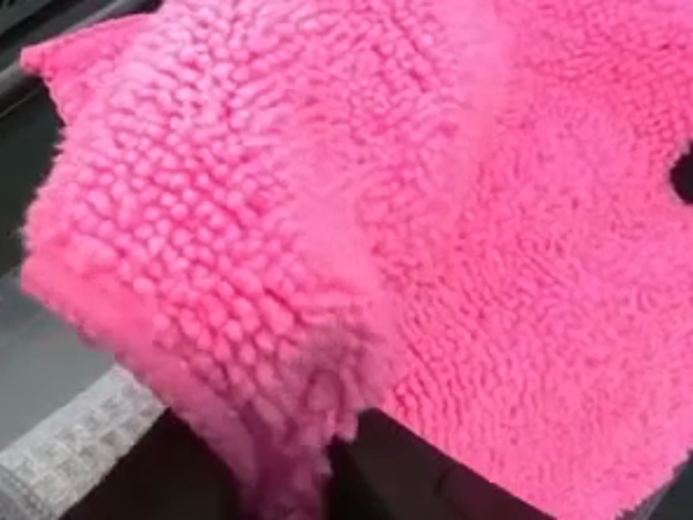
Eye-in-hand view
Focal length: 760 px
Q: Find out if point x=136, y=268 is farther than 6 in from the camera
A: no
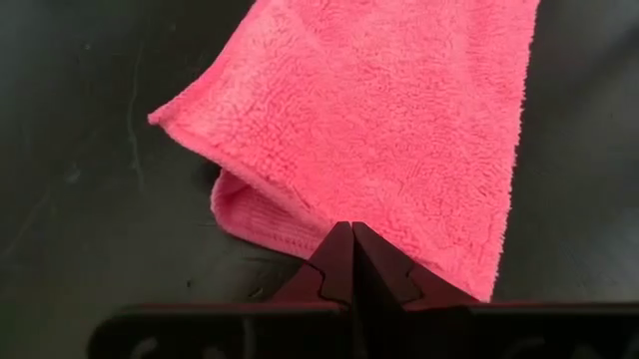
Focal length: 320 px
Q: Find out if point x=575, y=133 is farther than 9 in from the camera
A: no
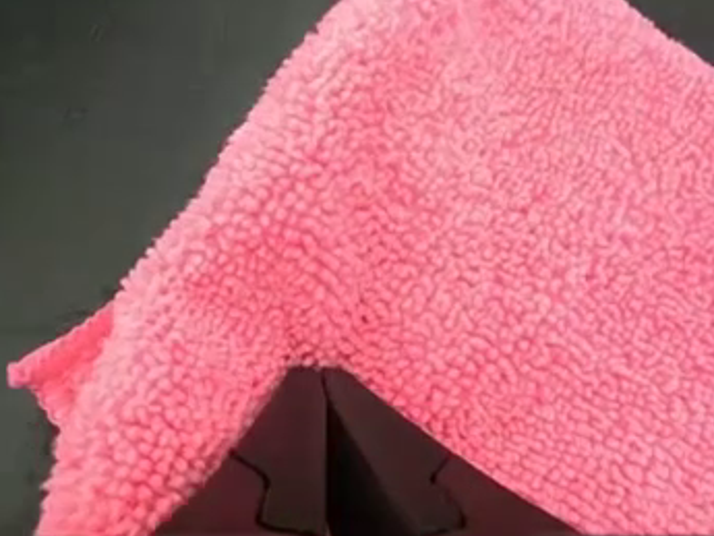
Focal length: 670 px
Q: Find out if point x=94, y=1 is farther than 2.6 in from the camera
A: yes
